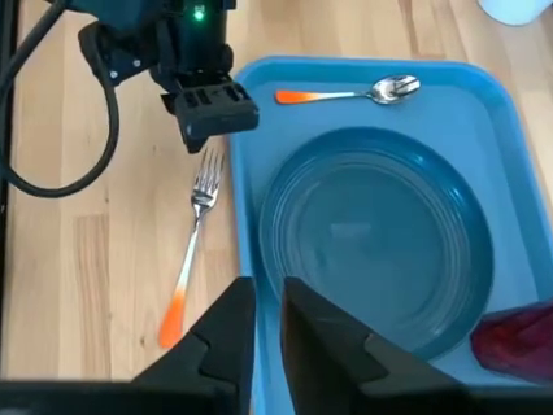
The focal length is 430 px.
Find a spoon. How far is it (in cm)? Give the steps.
Position in the image: (396, 86)
Endpoints: (284, 103), (419, 86)
Span in the image = √((419 - 284)² + (103 - 86)²) = 136 px
True span ≈ 15.7 cm
Distance = focal length × true span / span in the image = 430 × 15.7 / 136 = 49.6 cm
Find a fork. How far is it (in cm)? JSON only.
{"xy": [208, 177], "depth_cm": 44.6}
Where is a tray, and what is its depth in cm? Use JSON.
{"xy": [460, 117], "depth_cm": 51.1}
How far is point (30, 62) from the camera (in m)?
0.46
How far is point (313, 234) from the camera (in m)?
0.43
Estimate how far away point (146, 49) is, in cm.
30.6
